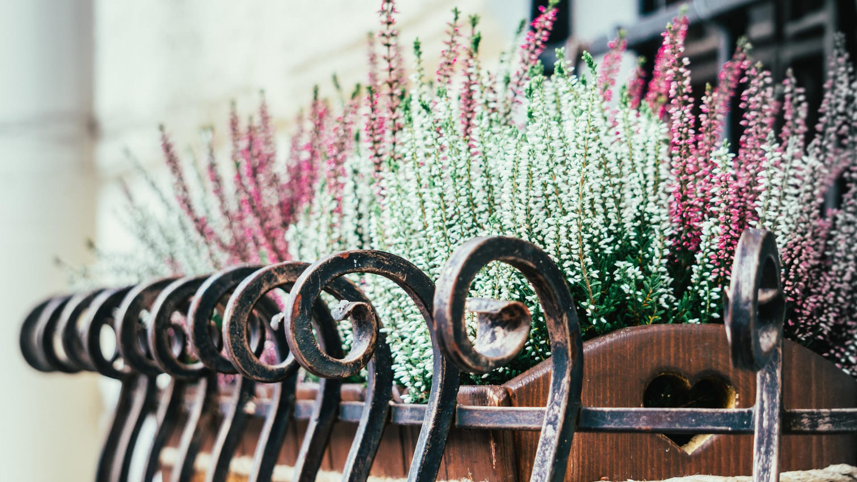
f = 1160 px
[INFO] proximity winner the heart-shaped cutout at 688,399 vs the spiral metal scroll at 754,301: The spiral metal scroll.
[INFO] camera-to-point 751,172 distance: 834 millimetres.
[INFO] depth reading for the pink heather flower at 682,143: 835 millimetres.
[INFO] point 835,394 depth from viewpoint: 829 millimetres.
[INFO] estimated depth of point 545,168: 800 millimetres.
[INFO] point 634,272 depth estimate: 799 millimetres.
